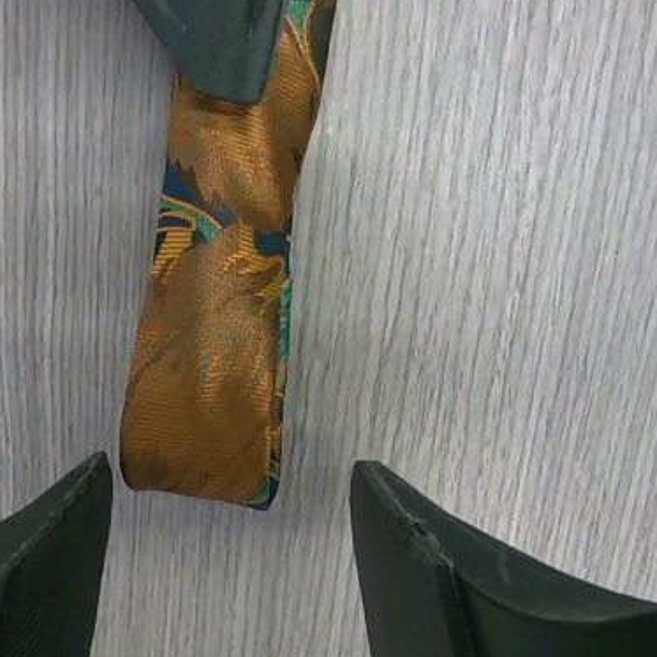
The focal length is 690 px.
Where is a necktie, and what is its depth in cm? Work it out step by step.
Position in the image: (203, 414)
Opposite edges: (158, 217), (289, 233)
Size in the image = √((289 − 158)² + (233 − 217)²) = 132 px
True size ≈ 2.5 cm
Depth = focal length × true size ÷ size in the image = 690 × 2.5 ÷ 132 = 13.1 cm
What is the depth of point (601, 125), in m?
0.146
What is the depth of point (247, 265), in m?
0.128
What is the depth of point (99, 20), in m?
0.148
